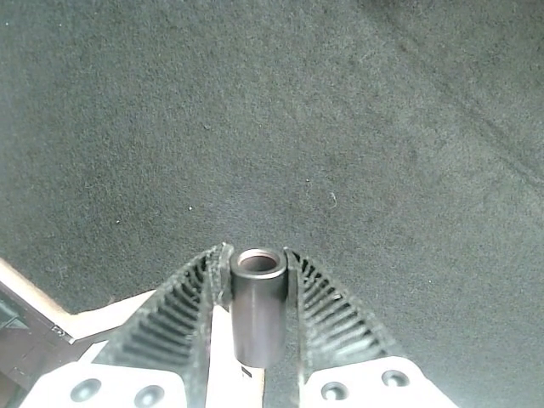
For a 3 centimeters opening, is the dark sleeve narrow enough? Answer in JSON. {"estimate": true}
What distance separates the dark sleeve from the camera (cm)? Answer in JSON. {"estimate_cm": 12.3}
how long the dark sleeve in real life
In cm, please. Answer in JSON. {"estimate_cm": 4.1}
